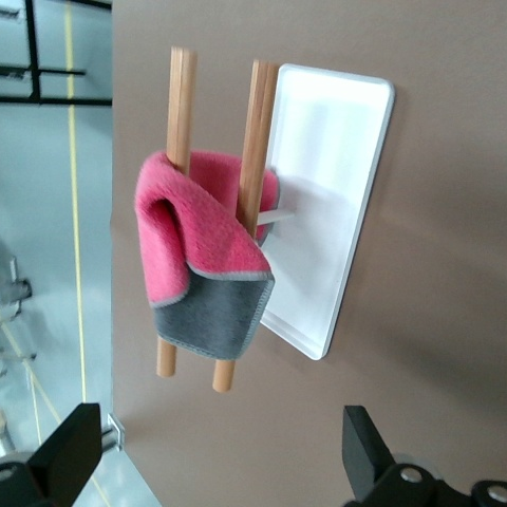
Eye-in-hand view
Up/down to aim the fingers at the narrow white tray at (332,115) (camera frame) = Up.
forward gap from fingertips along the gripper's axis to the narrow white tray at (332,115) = 16.3 cm.
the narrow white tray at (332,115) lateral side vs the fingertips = Right.
